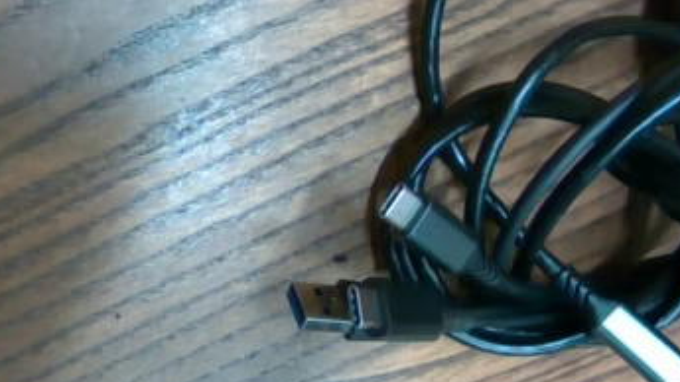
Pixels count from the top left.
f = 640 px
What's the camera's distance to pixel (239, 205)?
16.2 centimetres
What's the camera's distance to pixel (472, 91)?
18.3 centimetres
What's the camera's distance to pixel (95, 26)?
14.6 centimetres
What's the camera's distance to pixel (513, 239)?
16.0 centimetres
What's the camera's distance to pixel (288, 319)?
16.9 centimetres
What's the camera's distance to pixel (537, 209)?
16.3 centimetres
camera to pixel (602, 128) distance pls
14.8 centimetres
